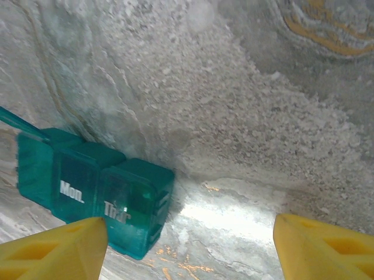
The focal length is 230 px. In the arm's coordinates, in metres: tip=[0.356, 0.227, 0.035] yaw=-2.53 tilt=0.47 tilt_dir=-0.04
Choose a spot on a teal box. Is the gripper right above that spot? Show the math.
Teal box: pixel (95, 186)
Where the gripper would land: (205, 205)
Offset right in the image ~ -0.044 m
Offset up in the image ~ 0.014 m
Image right, in the arm's axes = (cos(yaw), sin(yaw)) = (cos(-2.53), sin(-2.53)) = (-0.819, -0.574)
Image up, in the arm's axes = (-sin(yaw), cos(yaw)) = (0.574, -0.819)
Move = offset right * image right + offset up * image up = -0.044 * (-0.819, -0.574) + 0.014 * (0.574, -0.819) = (0.044, 0.014) m
New position = tip + move = (0.356, 0.227) + (0.044, 0.014) = (0.400, 0.241) m
Length of the move = sqrt(0.044**2 + 0.014**2) = 0.046 m
Lined up (within 0.02 m)? 0.046 >= 0.02, so no
